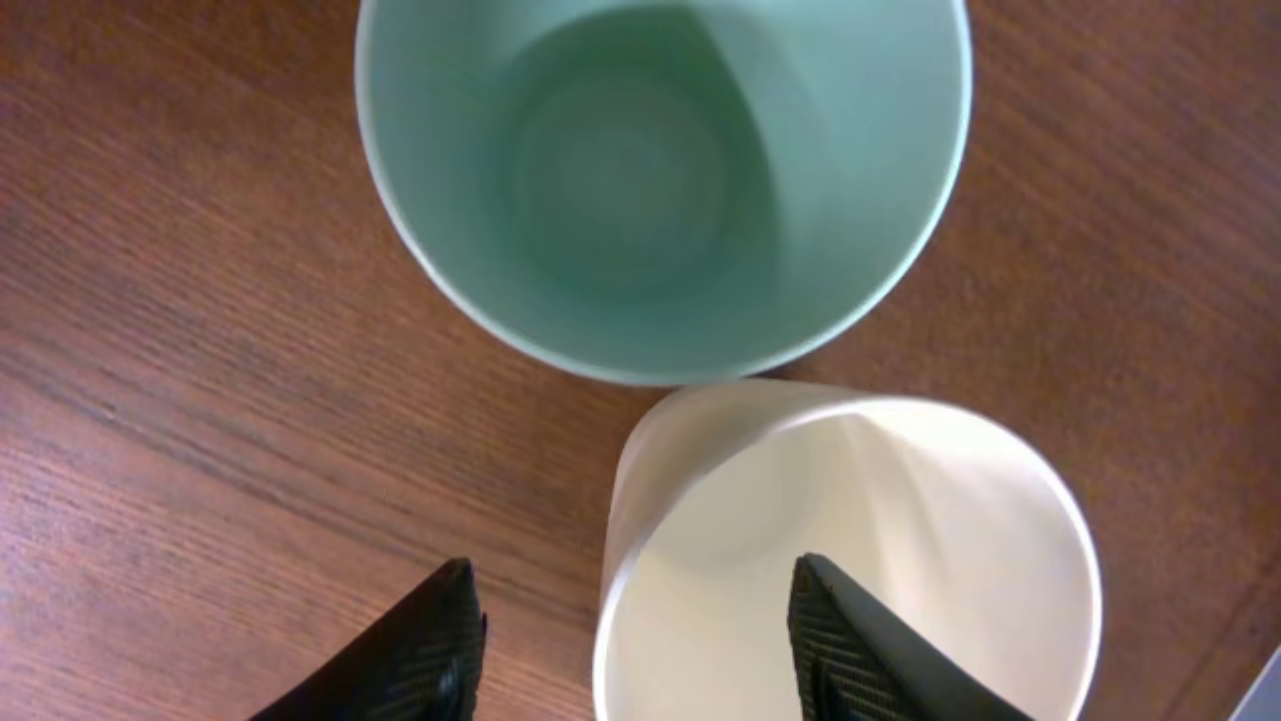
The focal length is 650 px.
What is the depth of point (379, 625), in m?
0.07
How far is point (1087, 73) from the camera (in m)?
0.17
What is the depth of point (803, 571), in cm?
8.9
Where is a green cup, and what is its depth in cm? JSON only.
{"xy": [665, 167], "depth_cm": 16.4}
